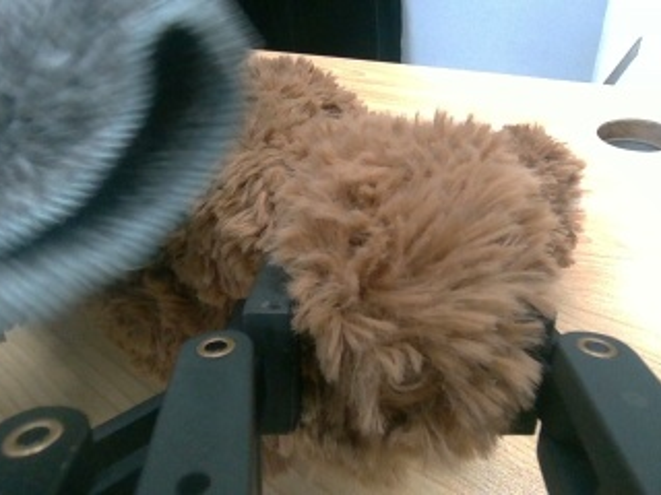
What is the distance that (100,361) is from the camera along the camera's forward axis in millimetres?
214

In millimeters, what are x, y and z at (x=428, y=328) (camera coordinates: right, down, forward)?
(16, 13, 73)

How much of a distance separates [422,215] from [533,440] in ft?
0.396

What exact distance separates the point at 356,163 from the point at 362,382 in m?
0.041

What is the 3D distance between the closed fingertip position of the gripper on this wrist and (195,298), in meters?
0.055

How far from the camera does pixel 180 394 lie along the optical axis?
0.199 ft

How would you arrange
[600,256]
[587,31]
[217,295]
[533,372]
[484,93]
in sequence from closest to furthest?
[533,372] → [217,295] → [600,256] → [484,93] → [587,31]

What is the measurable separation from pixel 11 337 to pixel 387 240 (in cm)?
23.9

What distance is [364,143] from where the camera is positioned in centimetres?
9.1

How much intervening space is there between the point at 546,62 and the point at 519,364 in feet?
5.895

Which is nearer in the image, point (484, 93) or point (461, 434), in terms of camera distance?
point (461, 434)

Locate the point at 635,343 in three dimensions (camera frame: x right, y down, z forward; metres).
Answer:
(0.126, 0.040, 0.181)

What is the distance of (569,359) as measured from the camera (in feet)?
0.219

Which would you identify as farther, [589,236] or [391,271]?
[589,236]

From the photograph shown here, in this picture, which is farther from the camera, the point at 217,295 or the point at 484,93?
the point at 484,93

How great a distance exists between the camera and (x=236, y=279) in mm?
106

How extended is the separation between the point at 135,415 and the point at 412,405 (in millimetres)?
43

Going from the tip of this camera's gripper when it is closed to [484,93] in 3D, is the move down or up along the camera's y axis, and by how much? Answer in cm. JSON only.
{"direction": "up", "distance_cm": 14.2}

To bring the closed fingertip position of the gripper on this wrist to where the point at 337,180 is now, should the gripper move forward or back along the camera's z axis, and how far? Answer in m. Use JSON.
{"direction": "back", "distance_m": 0.026}

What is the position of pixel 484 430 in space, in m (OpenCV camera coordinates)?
(0.025, 0.029, 0.071)

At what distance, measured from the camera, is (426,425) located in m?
0.075

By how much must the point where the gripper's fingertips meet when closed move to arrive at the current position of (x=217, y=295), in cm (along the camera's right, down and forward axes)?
(-4.0, 0.6, 0.4)

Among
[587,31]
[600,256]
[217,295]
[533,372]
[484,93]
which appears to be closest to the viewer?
[533,372]

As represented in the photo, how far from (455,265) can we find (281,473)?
0.116 m

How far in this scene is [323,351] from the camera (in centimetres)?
7.5

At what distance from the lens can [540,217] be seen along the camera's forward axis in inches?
3.19

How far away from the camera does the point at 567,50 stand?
151.8cm
